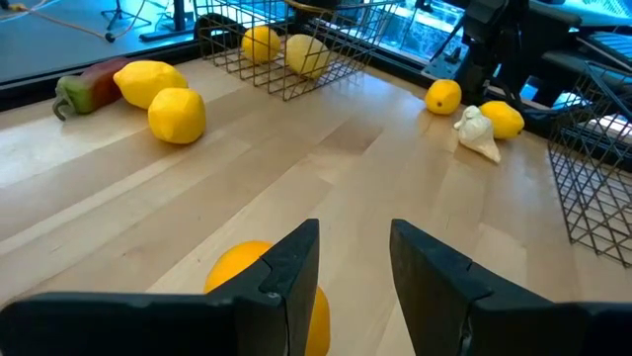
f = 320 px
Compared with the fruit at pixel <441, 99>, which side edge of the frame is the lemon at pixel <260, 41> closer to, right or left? left
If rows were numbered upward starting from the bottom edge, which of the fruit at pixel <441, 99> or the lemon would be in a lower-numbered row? the fruit
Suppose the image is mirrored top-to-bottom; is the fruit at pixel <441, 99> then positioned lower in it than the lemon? no
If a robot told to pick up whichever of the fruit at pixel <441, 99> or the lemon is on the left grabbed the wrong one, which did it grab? the fruit
